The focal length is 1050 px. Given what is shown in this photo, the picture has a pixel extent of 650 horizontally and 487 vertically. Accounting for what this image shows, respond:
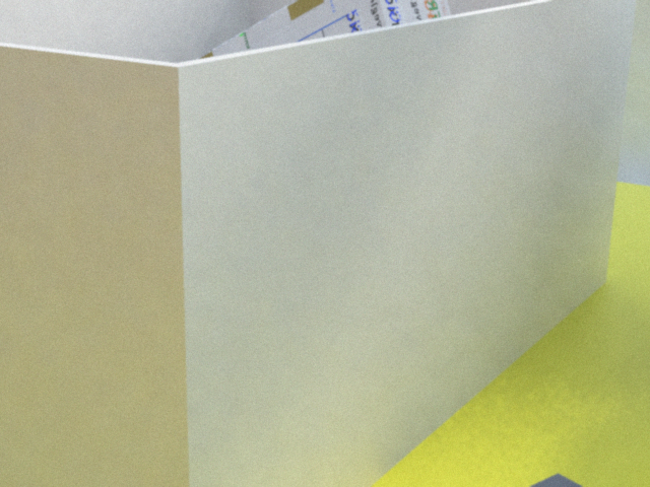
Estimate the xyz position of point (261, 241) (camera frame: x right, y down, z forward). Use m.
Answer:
(-0.018, 0.000, 0.303)

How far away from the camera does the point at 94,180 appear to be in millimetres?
284

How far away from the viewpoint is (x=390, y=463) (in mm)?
406

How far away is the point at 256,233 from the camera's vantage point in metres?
0.30

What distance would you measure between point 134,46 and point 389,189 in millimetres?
298

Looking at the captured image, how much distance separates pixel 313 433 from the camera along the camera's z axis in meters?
0.35

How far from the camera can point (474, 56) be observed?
40.4 centimetres

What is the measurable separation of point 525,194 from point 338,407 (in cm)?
16.5

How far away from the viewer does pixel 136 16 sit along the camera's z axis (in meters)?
0.61

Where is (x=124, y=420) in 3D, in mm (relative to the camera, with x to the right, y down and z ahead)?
(-58, 51, 302)

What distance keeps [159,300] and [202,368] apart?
23mm

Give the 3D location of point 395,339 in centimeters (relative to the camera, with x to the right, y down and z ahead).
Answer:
(2.6, 3.6, 39.0)

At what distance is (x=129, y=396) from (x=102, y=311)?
0.083 feet

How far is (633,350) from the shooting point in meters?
0.52

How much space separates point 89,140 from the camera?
0.922 ft

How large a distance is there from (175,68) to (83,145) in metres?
0.04

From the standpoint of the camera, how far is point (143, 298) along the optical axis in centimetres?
28.5
